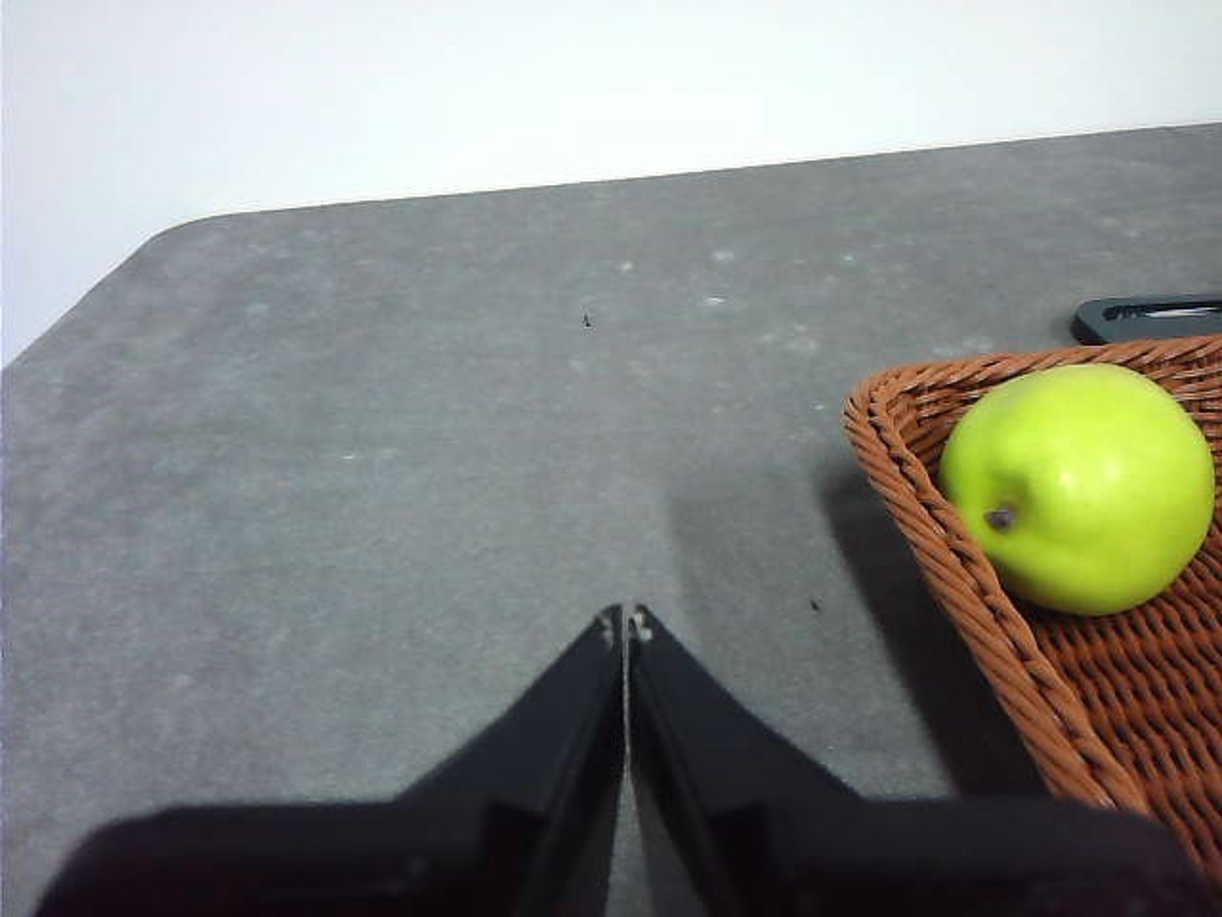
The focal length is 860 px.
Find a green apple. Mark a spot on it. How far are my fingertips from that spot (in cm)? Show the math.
Where the fingertips would meet: at (624, 635), depth ≈ 13.3 cm
Green apple: at (1081, 490), depth ≈ 23.1 cm
Forward = object depth - fingertip depth = 23.1 - 13.3 = 9.8 cm
Right of the fingertips ≈ 12.1 cm
Down from the fingertips ≈ -1.9 cm
Distance = sqrt(forward^2 + right^2 + down^2) = sqrt(9.8^2 + 12.1^2 + (-1.9)^2) = 15.7 cm
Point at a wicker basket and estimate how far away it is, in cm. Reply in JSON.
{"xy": [1070, 648], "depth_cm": 26.0}
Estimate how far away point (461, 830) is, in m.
0.055
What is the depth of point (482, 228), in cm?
65.9
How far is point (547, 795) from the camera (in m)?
0.079
